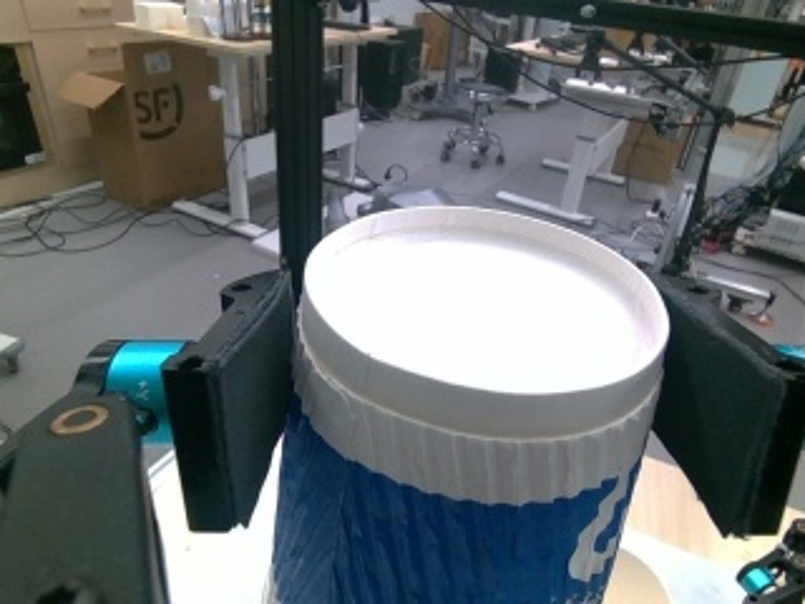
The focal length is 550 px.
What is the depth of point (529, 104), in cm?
445.3
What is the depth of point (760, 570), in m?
0.29
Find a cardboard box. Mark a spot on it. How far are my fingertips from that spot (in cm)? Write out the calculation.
Where the fingertips would meet: at (463, 331), depth ~ 11.2 cm
Cardboard box: at (154, 114), depth ~ 211.7 cm
Forward = object depth - fingertip depth = 211.7 - 11.2 = 200.5 cm
Right of the fingertips ~ -101.2 cm
Down from the fingertips ~ -72.8 cm
Straight-line distance = sqrt(forward**2 + right**2 + down**2) = sqrt(200.5**2 + (-101.2)**2 + (-72.8)**2) = 236.1 cm
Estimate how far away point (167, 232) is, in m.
2.14
